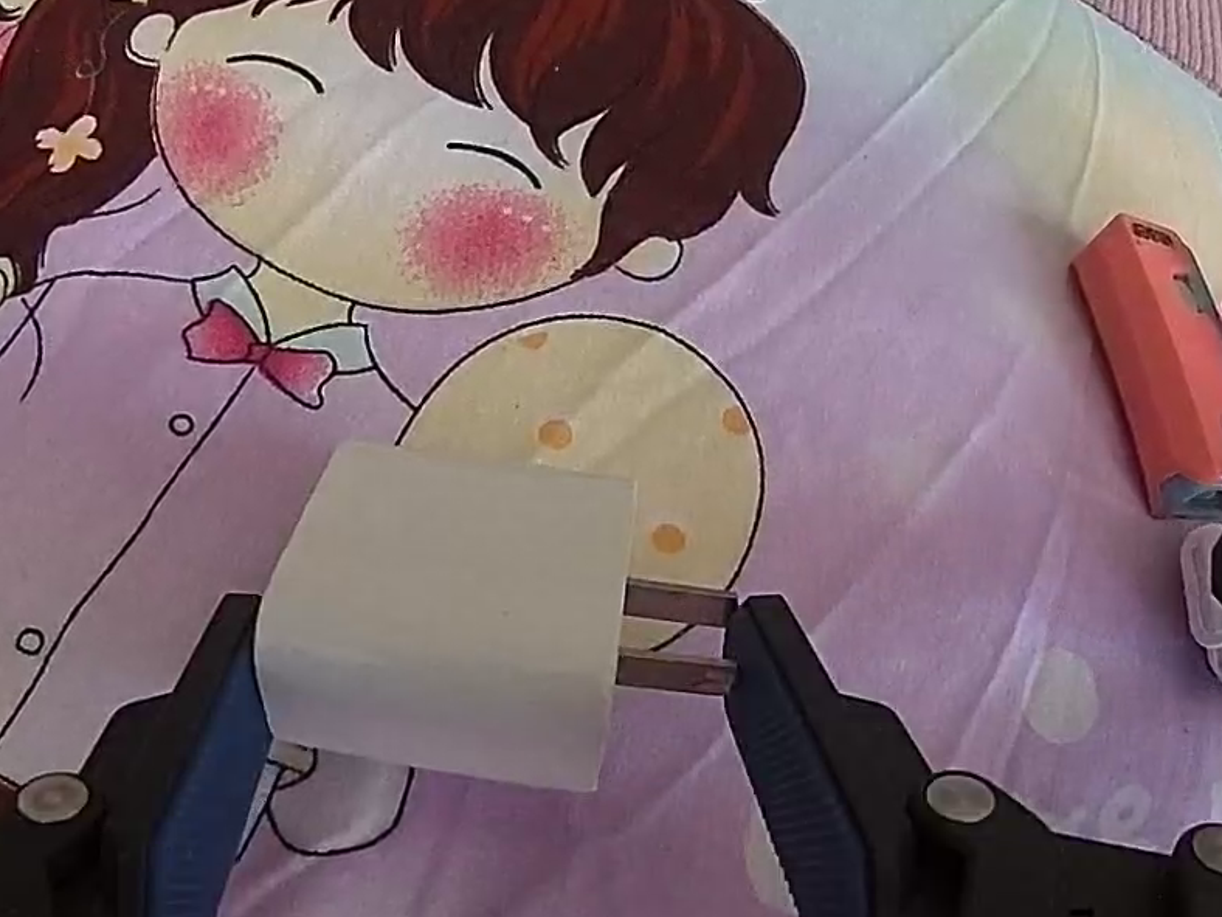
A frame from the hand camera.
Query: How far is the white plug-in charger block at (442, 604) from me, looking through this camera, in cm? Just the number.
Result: 11.0
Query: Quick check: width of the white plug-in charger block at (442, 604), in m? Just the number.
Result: 0.042
